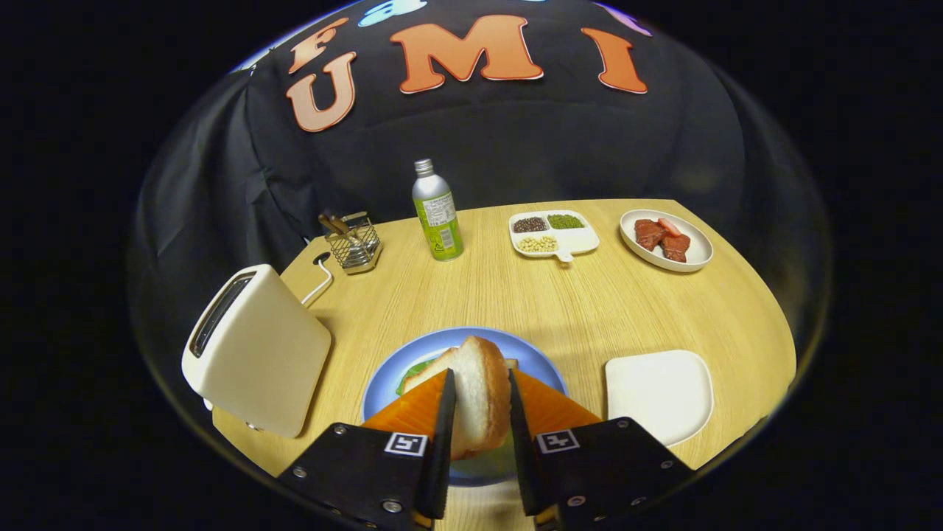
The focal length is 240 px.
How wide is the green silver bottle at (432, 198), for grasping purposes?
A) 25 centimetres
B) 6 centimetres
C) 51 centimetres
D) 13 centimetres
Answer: B) 6 centimetres
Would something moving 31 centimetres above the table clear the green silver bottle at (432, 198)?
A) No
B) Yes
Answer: B) Yes
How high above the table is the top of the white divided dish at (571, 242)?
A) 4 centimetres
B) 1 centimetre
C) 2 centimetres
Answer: C) 2 centimetres
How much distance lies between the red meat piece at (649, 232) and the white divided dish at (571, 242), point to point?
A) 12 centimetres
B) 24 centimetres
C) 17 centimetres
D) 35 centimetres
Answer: C) 17 centimetres
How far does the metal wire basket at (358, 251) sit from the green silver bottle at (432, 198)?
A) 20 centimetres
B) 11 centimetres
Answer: A) 20 centimetres
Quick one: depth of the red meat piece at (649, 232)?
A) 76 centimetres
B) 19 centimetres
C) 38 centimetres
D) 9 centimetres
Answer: C) 38 centimetres
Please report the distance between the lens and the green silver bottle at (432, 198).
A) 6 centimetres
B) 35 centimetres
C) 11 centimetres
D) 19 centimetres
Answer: B) 35 centimetres
